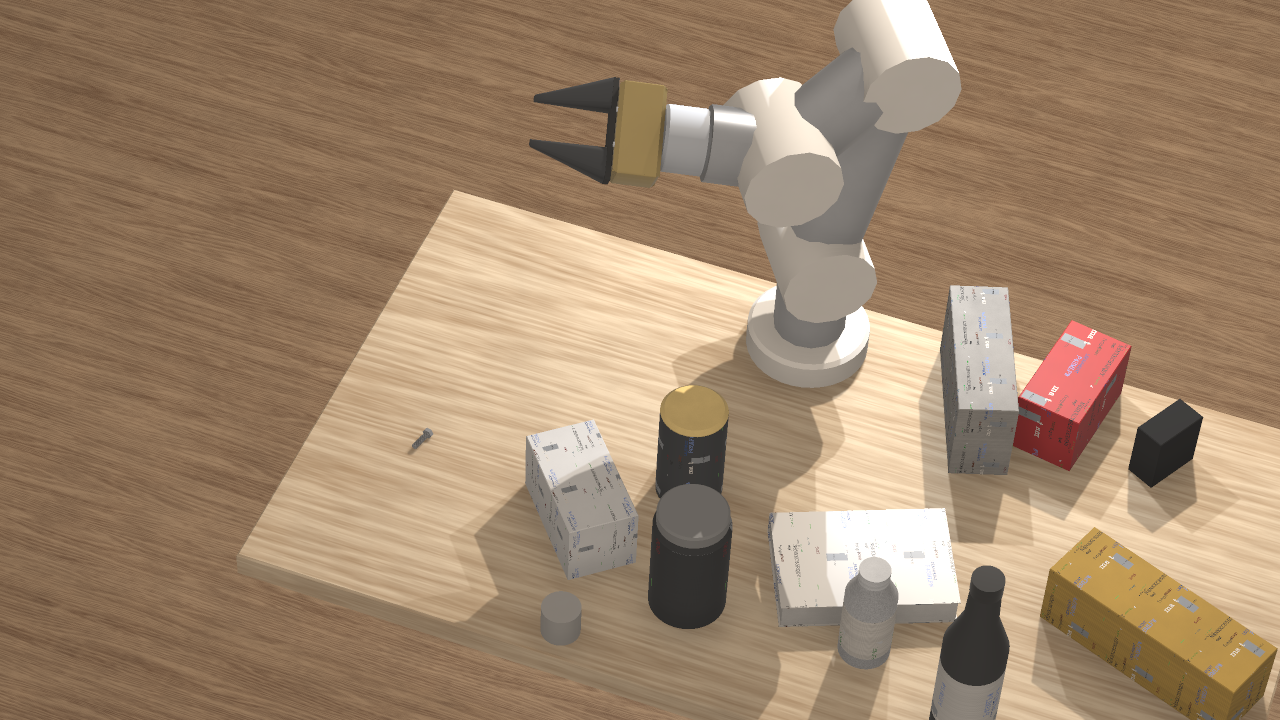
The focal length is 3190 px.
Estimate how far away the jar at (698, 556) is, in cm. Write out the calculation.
Physical span ≈ 7.3 cm
Opposite edges: (650, 554), (729, 558)
Span in pixels = √((729 − 650)² + (558 − 554)²) = 79 px
Distance = focal length × physical span / span in pixels = 3190 × 7.3 / 79 = 294.8 cm
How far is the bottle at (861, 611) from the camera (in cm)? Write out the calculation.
Physical span ≈ 5.0 cm
Opposite edges: (842, 609), (895, 616)
Span in pixels = √((895 − 842)² + (616 − 609)²) = 53 px
Distance = focal length × physical span / span in pixels = 3190 × 5.0 / 53 = 300.9 cm
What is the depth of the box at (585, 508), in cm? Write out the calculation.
Physical span ≈ 14.6 cm
Opposite edges: (551, 430), (612, 568)
Span in pixels = √((612 − 551)² + (568 − 430)²) = 151 px
Distance = focal length × physical span / span in pixels = 3190 × 14.6 / 151 = 308.4 cm
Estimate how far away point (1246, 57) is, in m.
4.598
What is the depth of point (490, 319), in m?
3.290
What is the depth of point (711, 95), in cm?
450.2
